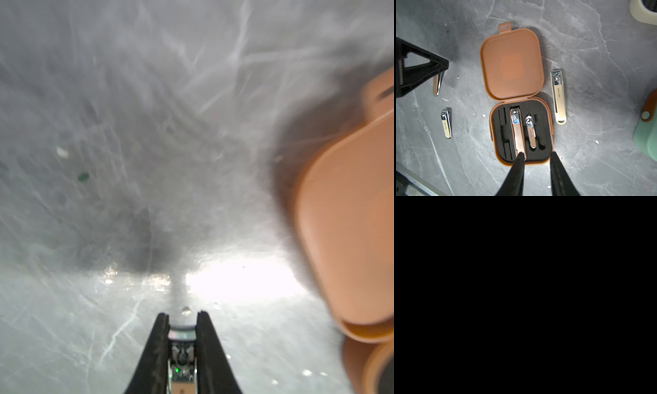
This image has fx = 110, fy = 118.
Which has the lower depth value, the open brown case at pixel x=511, y=62 or the rose clipper at pixel x=436, y=83?
=> open brown case
Which has the lower depth value, the point at x=461, y=61 or the point at x=620, y=80?
=> point at x=620, y=80
Which has the lower depth value, the point at x=445, y=101 or the point at x=506, y=18?
=> point at x=506, y=18
Can you tell how far the point at x=536, y=161 is from the camera? (Unit: centimeters) Digits only.
=> 19.1
